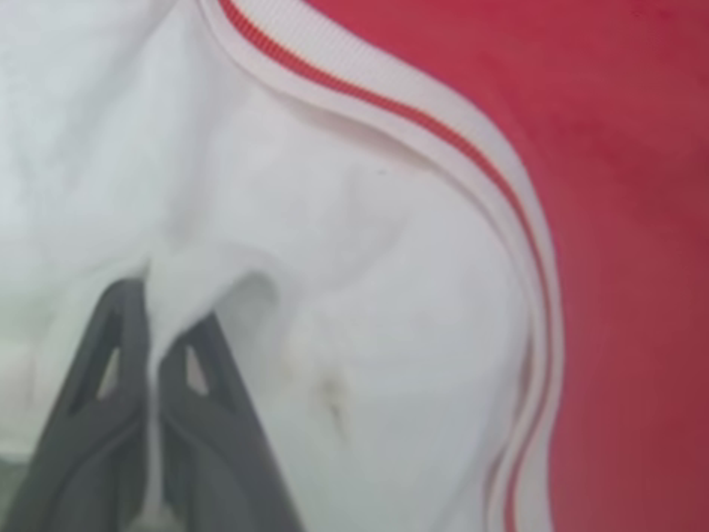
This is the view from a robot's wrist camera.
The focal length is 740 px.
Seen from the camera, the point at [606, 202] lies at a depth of 6 inches.
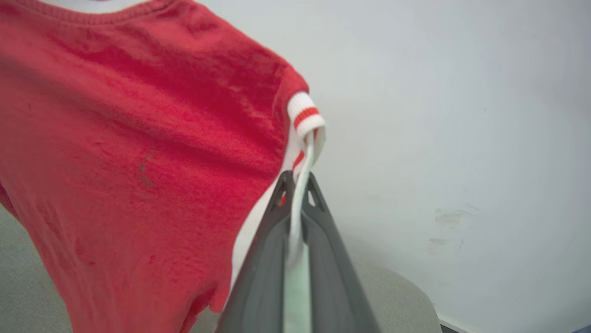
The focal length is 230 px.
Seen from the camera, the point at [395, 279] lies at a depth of 20 inches.
